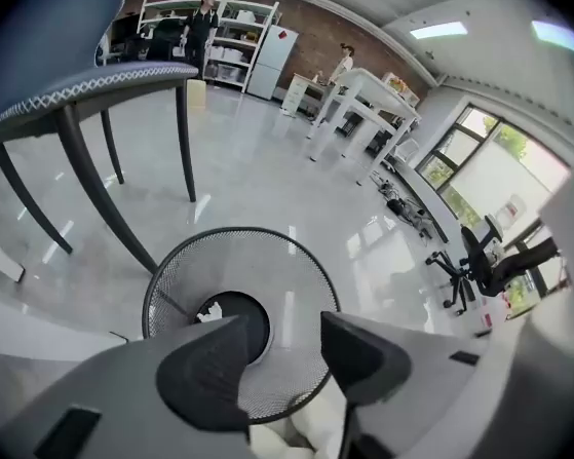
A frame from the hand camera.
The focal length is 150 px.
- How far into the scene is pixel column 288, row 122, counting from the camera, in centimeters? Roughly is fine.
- 192 cm
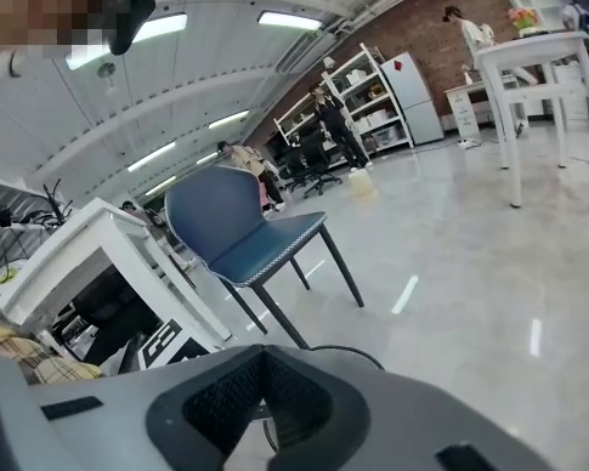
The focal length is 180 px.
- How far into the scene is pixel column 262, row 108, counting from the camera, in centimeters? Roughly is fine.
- 512 cm
